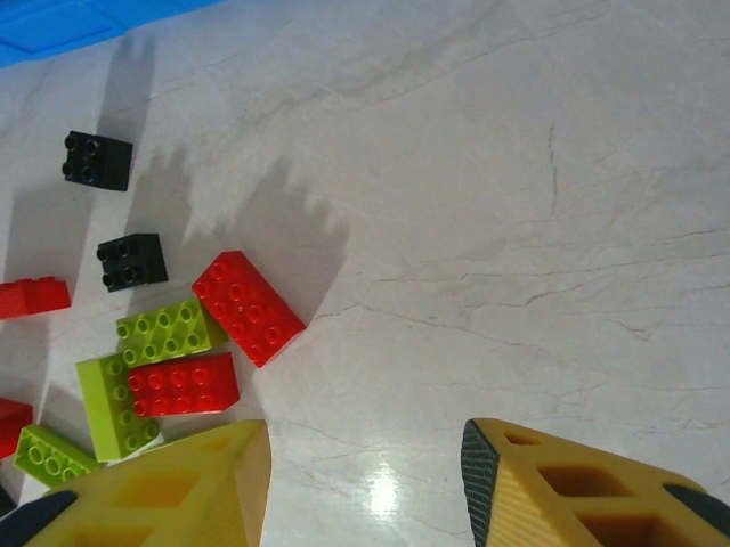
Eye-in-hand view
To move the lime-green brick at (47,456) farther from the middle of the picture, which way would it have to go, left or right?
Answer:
left
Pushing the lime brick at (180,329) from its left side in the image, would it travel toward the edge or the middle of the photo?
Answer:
the middle
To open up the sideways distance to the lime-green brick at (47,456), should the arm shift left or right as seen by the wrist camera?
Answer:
right
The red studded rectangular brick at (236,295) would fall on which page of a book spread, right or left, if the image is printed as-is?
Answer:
left
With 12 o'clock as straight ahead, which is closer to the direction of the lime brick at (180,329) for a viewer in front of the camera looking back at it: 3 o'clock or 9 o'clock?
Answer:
3 o'clock
